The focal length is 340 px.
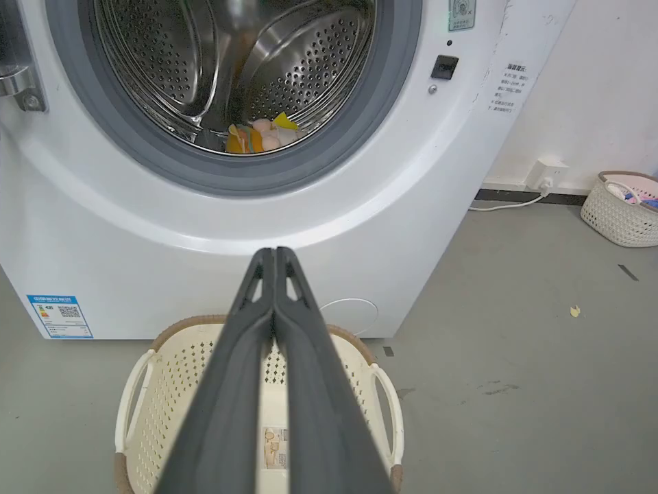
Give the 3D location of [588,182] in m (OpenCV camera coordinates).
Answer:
(0.890, -0.222, 1.250)

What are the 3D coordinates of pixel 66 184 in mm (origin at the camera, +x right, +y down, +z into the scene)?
(-302, -73, 352)

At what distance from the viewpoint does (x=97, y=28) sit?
32.4 cm

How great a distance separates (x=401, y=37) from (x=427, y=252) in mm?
286

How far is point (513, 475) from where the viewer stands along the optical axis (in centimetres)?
54.0

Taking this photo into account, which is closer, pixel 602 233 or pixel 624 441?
pixel 624 441

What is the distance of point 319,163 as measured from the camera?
0.412 m

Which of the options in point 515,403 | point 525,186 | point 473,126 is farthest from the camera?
point 525,186

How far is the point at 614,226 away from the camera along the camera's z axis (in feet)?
3.852

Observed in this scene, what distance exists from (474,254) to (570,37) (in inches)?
23.58

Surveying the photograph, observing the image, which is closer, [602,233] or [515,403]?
[515,403]

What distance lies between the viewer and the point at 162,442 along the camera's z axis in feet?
1.336

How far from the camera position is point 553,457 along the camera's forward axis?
0.578 m

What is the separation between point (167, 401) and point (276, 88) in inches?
25.79

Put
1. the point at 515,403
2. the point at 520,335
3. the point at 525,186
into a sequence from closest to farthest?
the point at 515,403 < the point at 520,335 < the point at 525,186

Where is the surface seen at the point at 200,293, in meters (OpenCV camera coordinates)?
(-0.194, 0.070, 0.487)

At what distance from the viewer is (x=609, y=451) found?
0.607m

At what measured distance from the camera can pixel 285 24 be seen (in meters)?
0.678

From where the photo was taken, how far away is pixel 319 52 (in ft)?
2.371

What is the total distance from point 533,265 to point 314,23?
0.833 m

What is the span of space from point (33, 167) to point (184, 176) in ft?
0.527

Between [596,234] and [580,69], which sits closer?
[580,69]

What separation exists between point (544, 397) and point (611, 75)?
0.925 m
